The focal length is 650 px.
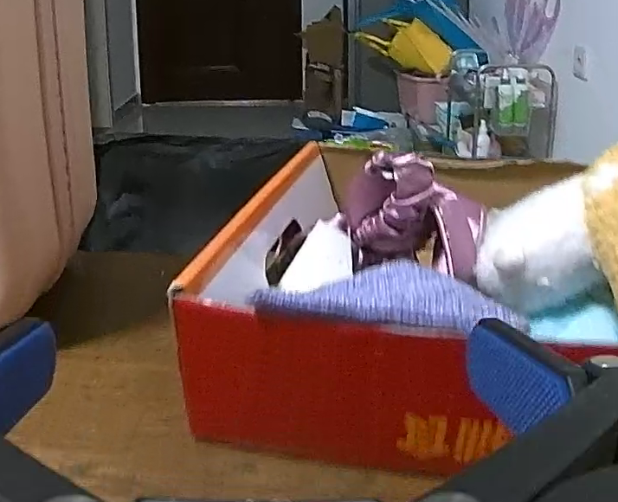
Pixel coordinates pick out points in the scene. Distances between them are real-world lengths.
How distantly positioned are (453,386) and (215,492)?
9.8 cm

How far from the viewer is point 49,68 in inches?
12.08

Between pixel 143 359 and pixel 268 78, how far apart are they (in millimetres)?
4465

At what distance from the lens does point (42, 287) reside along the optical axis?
12.88 inches

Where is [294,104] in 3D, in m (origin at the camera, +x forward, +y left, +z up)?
(4.612, 0.100, 1.059)

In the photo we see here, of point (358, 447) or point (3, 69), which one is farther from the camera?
point (3, 69)

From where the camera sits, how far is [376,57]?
2717mm

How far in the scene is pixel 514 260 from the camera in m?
0.28

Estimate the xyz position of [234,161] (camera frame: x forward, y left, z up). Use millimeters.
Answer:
(1109, 129, 154)

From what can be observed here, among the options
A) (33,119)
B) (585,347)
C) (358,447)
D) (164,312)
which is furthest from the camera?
(164,312)

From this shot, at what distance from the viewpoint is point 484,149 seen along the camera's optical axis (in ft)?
6.15

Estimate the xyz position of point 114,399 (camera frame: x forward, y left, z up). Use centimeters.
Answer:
(28.8, 8.9, -7.1)

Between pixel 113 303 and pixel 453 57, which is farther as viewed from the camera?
pixel 453 57

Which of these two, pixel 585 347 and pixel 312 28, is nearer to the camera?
pixel 585 347

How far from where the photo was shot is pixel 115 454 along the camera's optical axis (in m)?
0.25

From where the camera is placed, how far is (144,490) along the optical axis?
0.24m

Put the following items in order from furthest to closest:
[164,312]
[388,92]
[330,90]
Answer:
1. [330,90]
2. [388,92]
3. [164,312]

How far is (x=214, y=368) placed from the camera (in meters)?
0.24

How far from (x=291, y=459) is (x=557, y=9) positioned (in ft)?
6.02

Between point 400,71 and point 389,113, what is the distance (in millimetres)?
216

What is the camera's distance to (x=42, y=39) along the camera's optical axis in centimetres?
29.6

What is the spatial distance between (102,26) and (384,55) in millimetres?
1998

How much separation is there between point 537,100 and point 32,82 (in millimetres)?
1730
